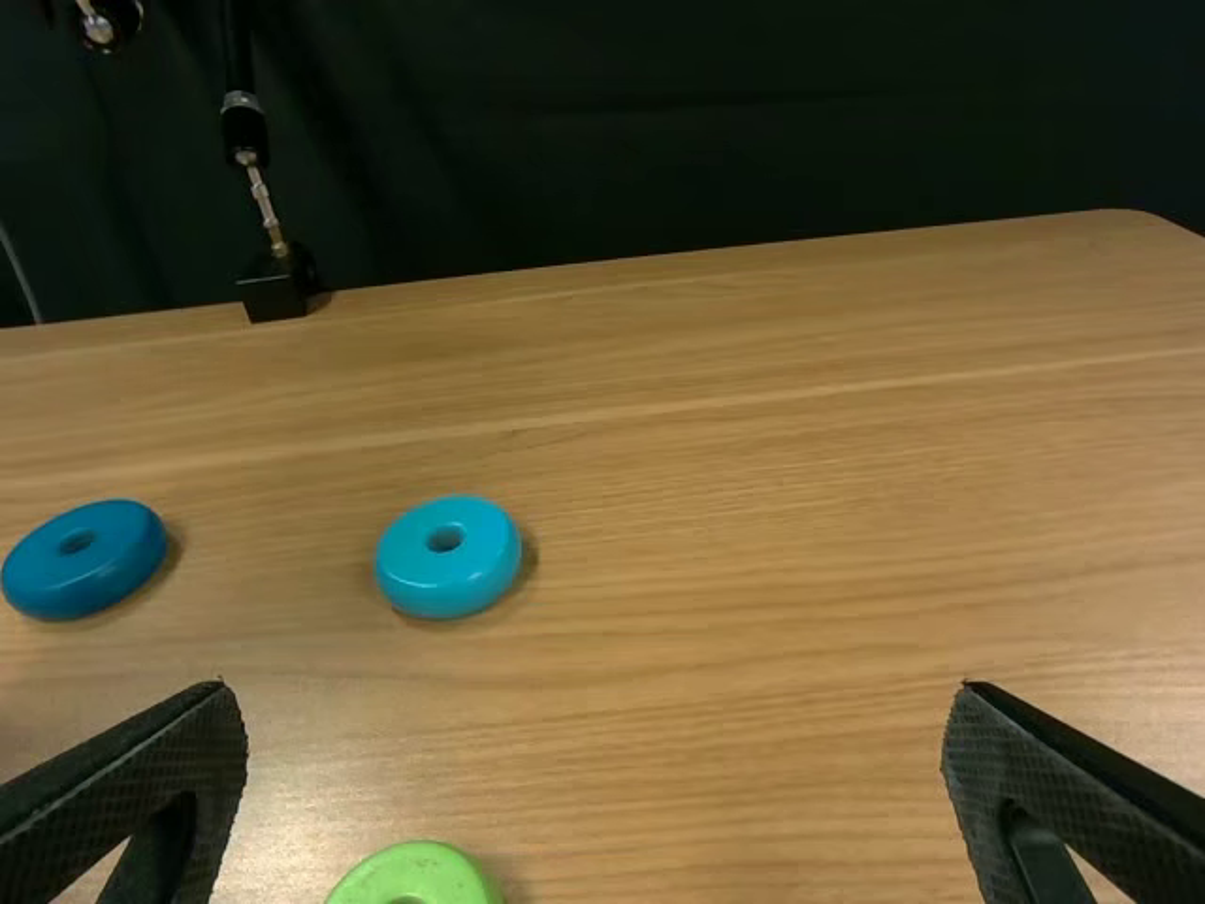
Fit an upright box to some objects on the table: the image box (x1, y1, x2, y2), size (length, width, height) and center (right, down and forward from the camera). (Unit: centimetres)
light blue ring: [375, 495, 522, 620]; [5.9, 5.6, 2.0]; [-6.4, 4.9, 31.4] cm

